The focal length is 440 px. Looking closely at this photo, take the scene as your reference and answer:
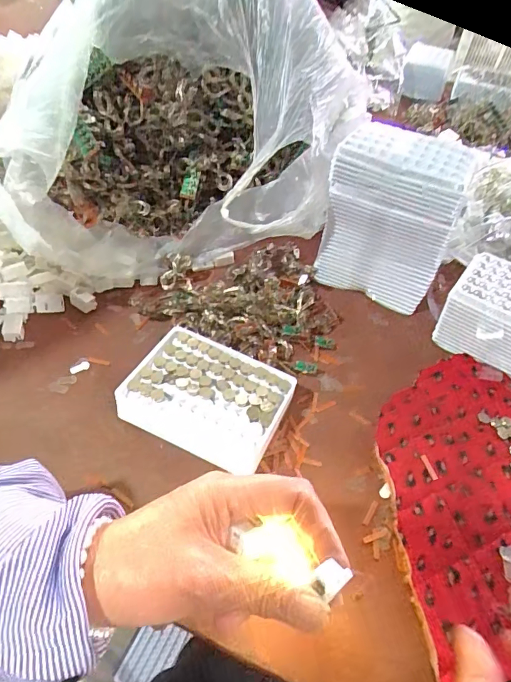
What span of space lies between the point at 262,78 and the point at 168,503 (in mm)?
437

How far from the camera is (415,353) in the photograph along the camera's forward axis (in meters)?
0.469

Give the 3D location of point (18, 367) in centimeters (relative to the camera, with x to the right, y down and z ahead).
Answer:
(-22.8, 2.5, 42.2)

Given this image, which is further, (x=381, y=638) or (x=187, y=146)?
(x=187, y=146)

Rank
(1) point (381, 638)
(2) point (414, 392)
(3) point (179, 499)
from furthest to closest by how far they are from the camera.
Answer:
1. (2) point (414, 392)
2. (1) point (381, 638)
3. (3) point (179, 499)

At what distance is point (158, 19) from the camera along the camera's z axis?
1.513ft

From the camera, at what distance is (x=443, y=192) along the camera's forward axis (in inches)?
16.26

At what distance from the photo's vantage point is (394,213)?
1.462ft

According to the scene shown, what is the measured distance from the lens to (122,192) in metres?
0.513

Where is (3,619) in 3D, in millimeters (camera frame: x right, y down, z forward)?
(-110, 122, 193)

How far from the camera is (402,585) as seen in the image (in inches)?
12.58

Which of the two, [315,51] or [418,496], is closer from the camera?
[418,496]

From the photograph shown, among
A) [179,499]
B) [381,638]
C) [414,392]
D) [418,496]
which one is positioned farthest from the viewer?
[414,392]

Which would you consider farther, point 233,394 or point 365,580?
point 233,394

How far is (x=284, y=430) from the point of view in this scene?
398 mm

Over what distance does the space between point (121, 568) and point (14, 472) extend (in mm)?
107

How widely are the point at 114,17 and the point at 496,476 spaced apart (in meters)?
0.558

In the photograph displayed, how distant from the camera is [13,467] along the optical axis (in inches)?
10.70

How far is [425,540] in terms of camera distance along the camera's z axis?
334 mm

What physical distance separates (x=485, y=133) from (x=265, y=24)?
0.570 meters

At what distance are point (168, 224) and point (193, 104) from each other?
137 mm

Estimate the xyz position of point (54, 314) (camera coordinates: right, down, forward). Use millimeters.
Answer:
(-212, -28, 465)

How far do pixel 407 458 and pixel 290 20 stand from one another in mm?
456
